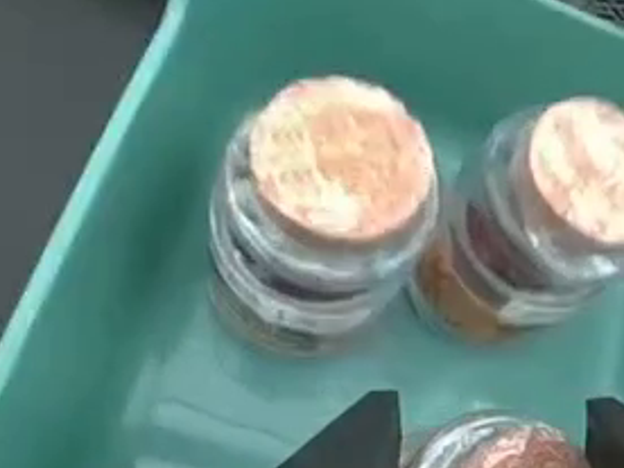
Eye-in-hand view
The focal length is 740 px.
A string stretched from point (401, 28) to point (256, 442) would measure 9.7cm.
The distance between the lens and point (256, 442) is 16.0cm.
Between point (200, 82) and point (98, 252), the greater distance from the camera belongs to point (200, 82).
Taking depth into account, point (365, 353) and point (200, 82) are 6.9cm apart.
Straight-line distance, point (213, 26) to point (326, 412): 8.4cm.
Point (365, 353) appears at a camera distance of 17.2cm.
